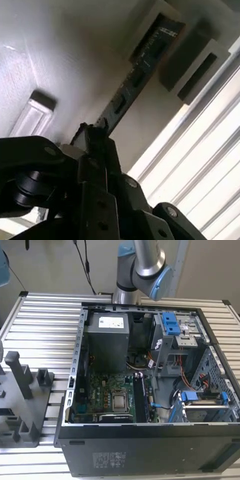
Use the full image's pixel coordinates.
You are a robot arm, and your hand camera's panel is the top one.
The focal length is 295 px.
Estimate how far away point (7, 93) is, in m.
0.19
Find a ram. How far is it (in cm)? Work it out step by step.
Pixel: (144, 55)
Endpoints: (105, 120), (171, 20)
Size in the image = √((171 − 105)² + (120 − 20)²) = 120 px
True size ≈ 6.0 cm
Depth = focal length × true size ÷ size in the image = 295 × 6.0 ÷ 120 = 14.8 cm
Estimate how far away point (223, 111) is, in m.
0.21
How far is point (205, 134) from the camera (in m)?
0.21
